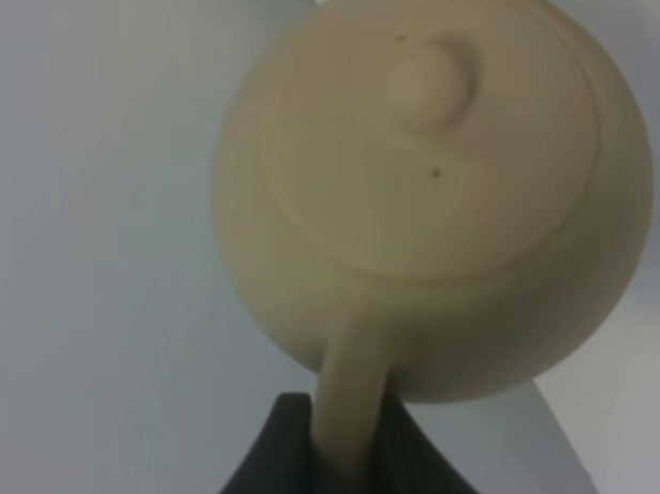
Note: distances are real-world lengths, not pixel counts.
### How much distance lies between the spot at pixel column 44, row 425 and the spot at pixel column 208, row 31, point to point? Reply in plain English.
Straight line: 8.7 inches.

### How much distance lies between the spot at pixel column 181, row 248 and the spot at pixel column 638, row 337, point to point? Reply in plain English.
Straight line: 8.8 inches.

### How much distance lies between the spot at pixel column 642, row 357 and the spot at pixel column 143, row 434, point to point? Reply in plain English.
Straight line: 9.8 inches.

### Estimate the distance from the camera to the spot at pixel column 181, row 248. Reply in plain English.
That's 13.5 inches.

